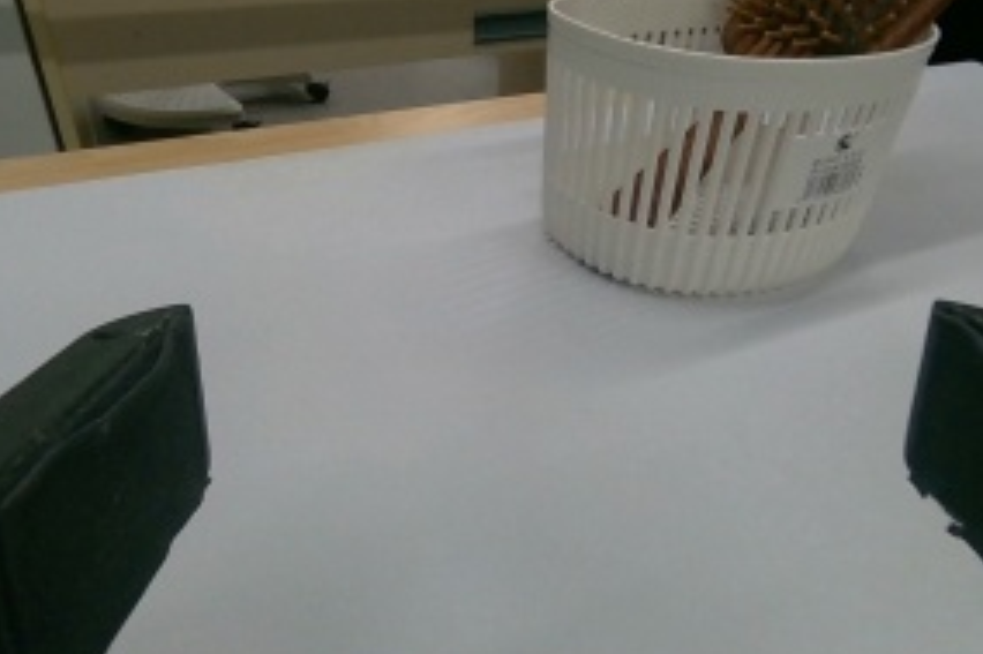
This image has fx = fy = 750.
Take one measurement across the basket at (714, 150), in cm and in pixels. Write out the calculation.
True size: about 14.7 cm
Edges: (551, 30), (866, 205)
Size in pixels = sqrt((866 - 551)^2 + (205 - 30)^2) = 360 px
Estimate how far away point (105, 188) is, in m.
0.37
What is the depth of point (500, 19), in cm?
157.5
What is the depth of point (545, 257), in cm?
33.4
